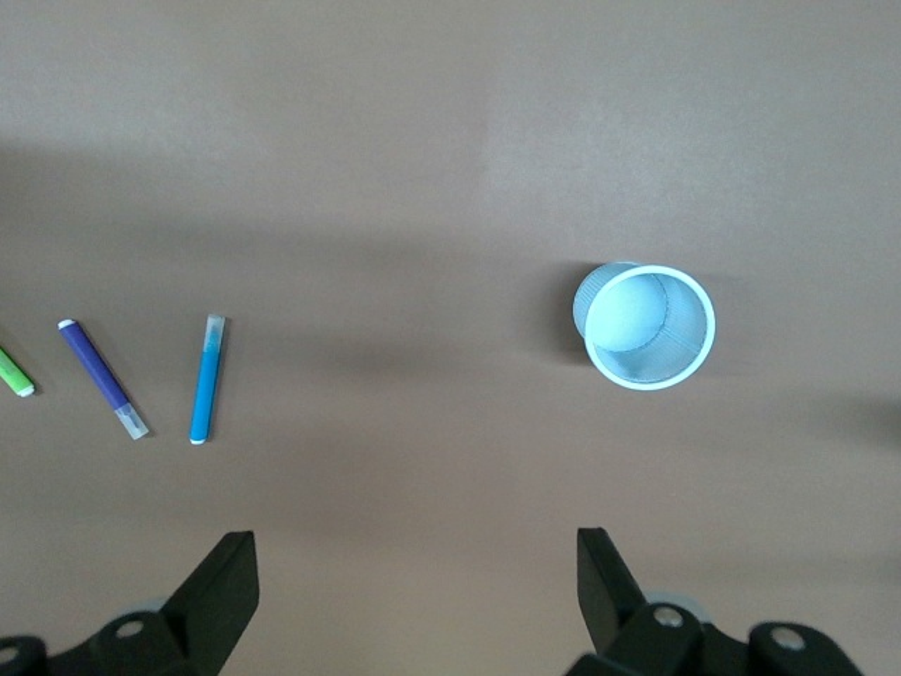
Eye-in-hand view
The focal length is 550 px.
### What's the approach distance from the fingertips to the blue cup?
about 12.4 inches

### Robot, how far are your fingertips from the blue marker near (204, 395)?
about 16.7 inches

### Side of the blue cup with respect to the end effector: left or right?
right

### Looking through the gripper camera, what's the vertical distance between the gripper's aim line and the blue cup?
up by 1.5 inches

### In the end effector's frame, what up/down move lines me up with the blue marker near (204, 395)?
down by 1.4 inches

